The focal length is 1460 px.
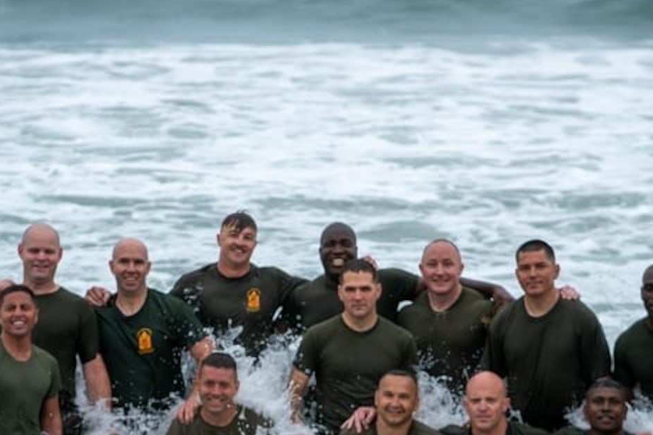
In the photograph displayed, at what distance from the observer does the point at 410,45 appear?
106ft

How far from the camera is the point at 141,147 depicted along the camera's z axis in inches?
817

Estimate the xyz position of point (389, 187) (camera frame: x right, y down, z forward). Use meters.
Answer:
(0.81, -0.38, 18.65)

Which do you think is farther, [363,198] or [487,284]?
[363,198]

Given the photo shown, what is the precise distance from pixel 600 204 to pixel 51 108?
10020mm

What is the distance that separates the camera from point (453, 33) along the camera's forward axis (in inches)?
1380

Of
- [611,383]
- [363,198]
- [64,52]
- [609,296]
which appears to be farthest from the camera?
[64,52]

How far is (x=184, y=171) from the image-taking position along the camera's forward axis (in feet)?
63.2

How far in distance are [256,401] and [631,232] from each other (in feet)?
23.8

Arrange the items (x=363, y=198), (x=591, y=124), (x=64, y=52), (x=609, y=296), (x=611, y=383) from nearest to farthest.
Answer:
(x=611, y=383)
(x=609, y=296)
(x=363, y=198)
(x=591, y=124)
(x=64, y=52)

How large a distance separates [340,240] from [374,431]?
1.58 m

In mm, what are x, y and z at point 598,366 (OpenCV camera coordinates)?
(1745, 956, 9301)

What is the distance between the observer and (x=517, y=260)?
31.1 ft

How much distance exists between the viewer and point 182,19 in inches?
1476

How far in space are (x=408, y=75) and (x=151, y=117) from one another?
6384mm

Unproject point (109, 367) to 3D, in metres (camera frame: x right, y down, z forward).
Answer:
(-1.46, 1.01, 9.79)

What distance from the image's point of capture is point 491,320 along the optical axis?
9848mm

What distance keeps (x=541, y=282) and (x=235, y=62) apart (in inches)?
812

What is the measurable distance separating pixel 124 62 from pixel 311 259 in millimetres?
14949

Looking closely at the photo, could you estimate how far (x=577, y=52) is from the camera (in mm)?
31072

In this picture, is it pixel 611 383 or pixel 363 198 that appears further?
pixel 363 198

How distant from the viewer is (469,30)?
35525mm

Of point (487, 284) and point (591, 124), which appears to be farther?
point (591, 124)
